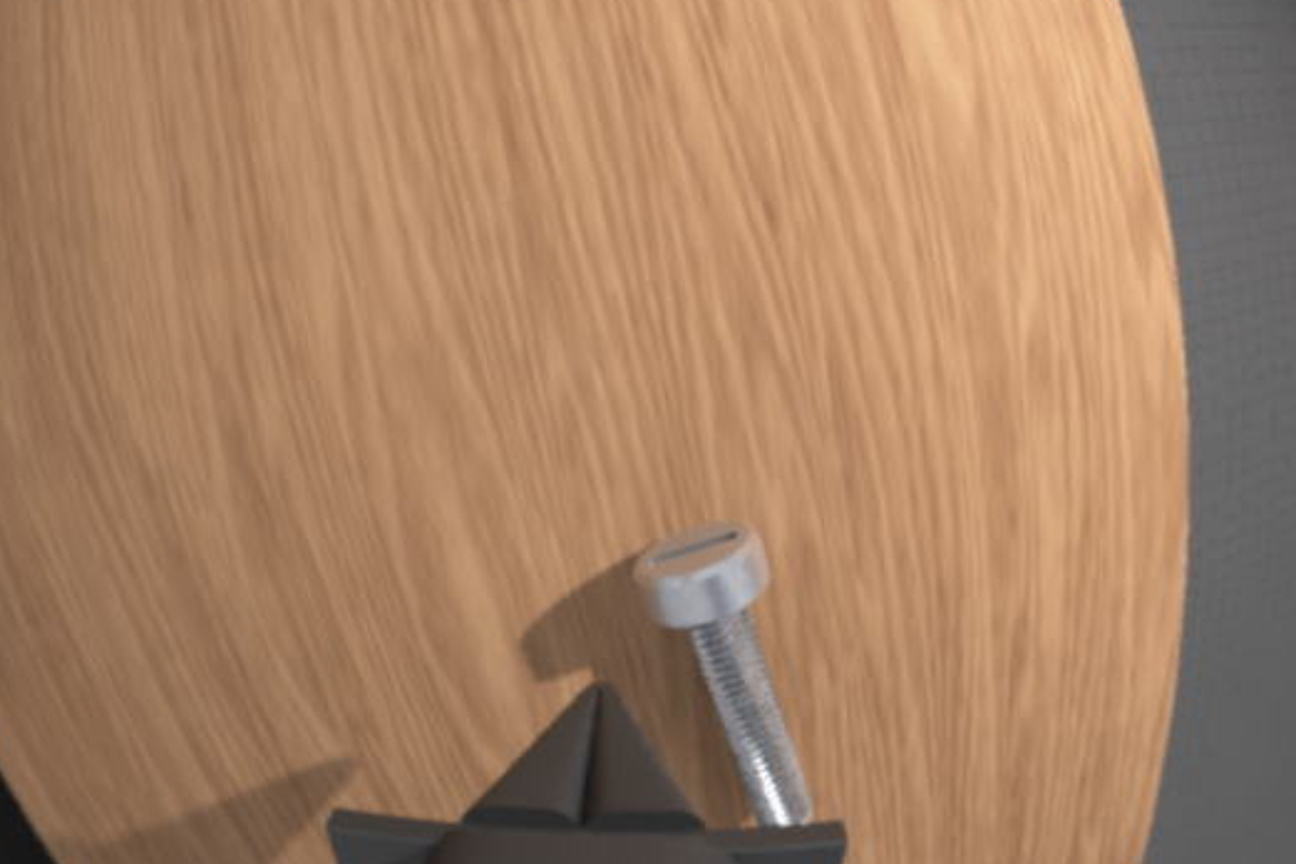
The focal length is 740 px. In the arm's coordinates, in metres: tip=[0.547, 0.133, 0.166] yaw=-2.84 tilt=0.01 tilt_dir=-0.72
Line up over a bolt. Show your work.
Bolt: pixel (728, 654)
Going straight down, the gripper lands at: (613, 578)
Error right in the image ~ 0.034 m
Error up in the image ~ -0.013 m
Image right, in the arm's axes = (cos(yaw), sin(yaw)) = (cos(-2.84), sin(-2.84)) = (-0.955, -0.297)
Image up, in the arm's axes = (-sin(yaw), cos(yaw)) = (0.297, -0.955)
Move = error right * image right + error up * image up = 0.034 * (-0.955, -0.297) + (-0.013) * (0.297, -0.955) = (-0.036, 0.002) m
Target = tip + move = (0.547, 0.133) + (-0.036, 0.002) = (0.511, 0.135) m
Distance to move = sqrt((-0.036)**2 + 0.002**2) = 0.036 m
Lined up before the move (within 0.02 m)? 0.036 >= 0.02, so no
